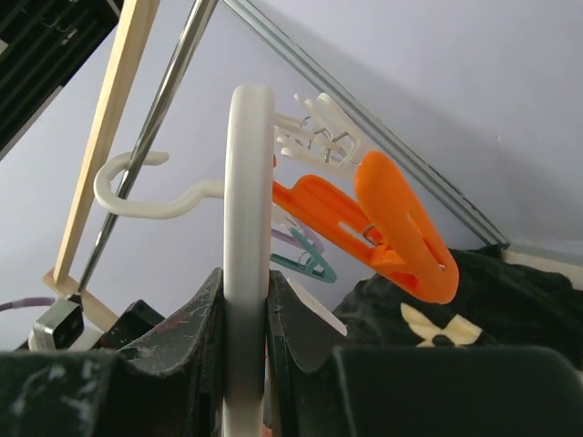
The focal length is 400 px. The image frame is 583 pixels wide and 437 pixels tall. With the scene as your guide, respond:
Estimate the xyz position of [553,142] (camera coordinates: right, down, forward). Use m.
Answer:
(0.342, -0.100, 0.540)

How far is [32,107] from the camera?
8.209 ft

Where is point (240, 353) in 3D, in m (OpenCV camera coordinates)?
(-0.015, 0.038, 0.111)

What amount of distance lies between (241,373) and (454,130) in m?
0.666

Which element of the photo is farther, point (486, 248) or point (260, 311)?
point (486, 248)

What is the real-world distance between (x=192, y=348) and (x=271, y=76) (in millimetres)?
831

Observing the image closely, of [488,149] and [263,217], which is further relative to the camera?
[488,149]

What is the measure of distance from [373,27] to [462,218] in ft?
1.555

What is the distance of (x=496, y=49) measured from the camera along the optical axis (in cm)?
47.6

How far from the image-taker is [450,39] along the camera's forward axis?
0.512m

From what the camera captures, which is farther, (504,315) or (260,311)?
(504,315)

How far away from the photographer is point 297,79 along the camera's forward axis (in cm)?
84.4

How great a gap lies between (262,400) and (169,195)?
0.766m

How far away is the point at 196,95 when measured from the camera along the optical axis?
32.35 inches

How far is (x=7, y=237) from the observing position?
2.518 feet

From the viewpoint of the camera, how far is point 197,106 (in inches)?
32.43

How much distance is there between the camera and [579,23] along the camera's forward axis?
38.2 centimetres
